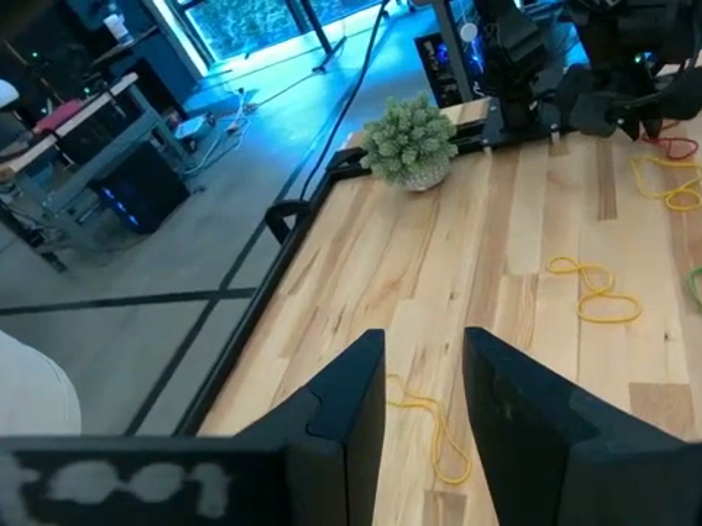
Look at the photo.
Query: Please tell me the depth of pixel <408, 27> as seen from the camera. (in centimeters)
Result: about 444.1 centimeters
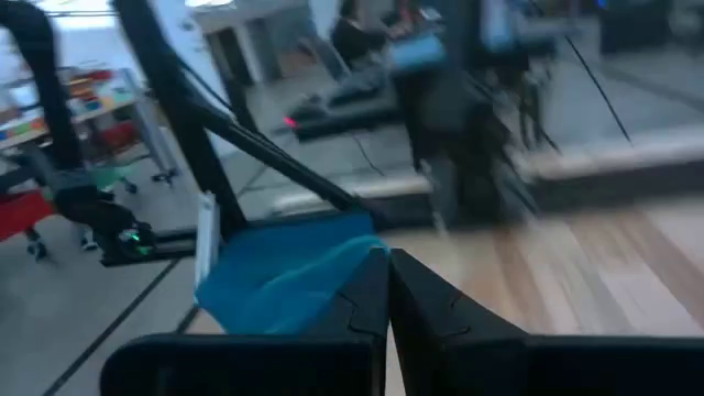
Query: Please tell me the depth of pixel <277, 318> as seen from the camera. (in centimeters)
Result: about 36.7 centimeters
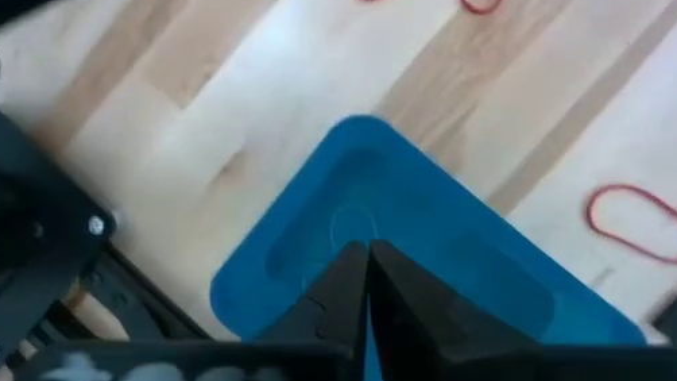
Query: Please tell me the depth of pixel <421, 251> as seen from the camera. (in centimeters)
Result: about 27.3 centimeters
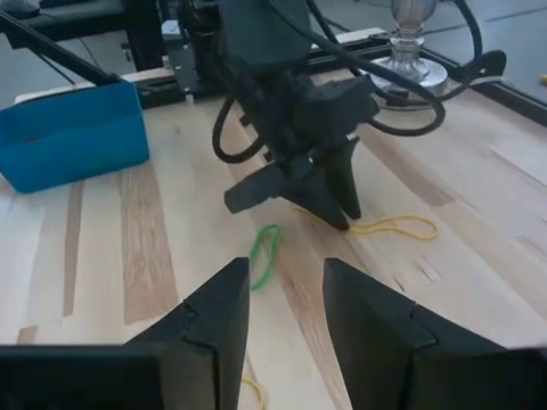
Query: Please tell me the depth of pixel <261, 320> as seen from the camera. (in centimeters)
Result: about 29.6 centimeters
